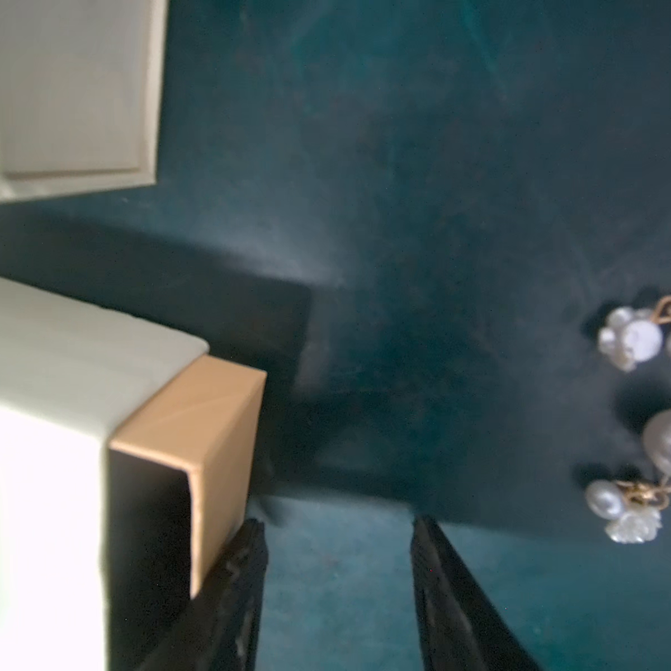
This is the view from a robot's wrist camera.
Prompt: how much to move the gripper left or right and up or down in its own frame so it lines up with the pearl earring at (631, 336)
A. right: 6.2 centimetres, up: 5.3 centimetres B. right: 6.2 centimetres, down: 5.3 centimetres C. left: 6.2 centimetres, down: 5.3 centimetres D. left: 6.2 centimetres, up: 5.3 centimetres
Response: A.

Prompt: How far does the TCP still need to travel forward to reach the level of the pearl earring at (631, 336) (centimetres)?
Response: 0.6 centimetres.

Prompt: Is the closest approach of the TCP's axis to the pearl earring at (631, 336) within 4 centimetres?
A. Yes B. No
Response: B.

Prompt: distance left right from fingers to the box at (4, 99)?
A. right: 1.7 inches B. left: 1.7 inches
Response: B.

